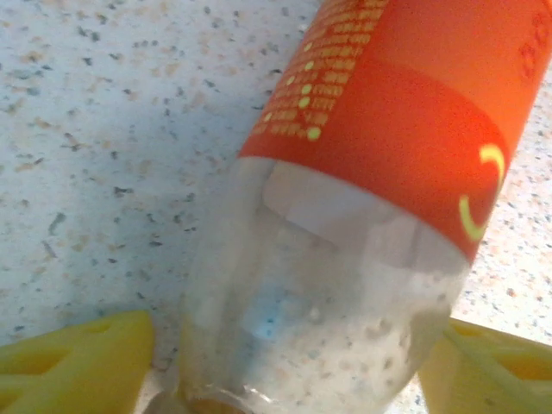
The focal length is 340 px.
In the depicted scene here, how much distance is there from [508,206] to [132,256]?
143 millimetres

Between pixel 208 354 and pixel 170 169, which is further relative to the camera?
pixel 170 169

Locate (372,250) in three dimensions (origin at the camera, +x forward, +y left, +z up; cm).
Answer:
(6.5, -1.9, -0.9)

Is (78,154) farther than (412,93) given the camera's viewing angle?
Yes

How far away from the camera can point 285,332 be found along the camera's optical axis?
0.214ft

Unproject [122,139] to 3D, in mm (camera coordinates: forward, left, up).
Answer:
(97, 45, 19)

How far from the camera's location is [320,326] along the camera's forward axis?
0.213 feet

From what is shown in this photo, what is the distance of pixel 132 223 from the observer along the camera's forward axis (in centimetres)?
9.6

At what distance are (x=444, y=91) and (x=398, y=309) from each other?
1.77 inches

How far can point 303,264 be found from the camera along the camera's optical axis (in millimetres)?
66

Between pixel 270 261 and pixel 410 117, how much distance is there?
0.04 metres

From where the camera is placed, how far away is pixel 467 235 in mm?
71

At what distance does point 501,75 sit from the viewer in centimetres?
7.2

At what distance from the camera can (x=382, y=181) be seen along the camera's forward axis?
2.59 inches

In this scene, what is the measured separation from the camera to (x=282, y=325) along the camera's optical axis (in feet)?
0.21

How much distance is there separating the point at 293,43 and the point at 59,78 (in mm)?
73

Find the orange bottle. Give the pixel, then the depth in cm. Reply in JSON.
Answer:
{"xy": [379, 129], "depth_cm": 6.7}

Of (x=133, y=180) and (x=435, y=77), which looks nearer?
(x=435, y=77)
